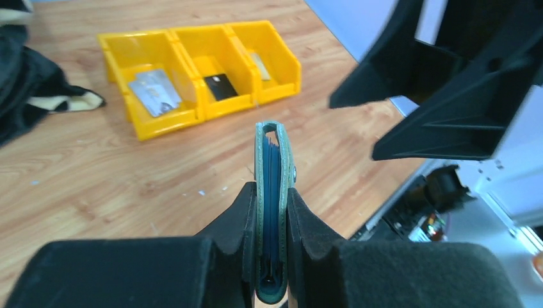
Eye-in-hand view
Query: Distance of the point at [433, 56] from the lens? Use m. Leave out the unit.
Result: 0.22
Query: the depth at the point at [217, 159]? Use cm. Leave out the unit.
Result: 51
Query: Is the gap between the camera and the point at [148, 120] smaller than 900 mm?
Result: Yes.
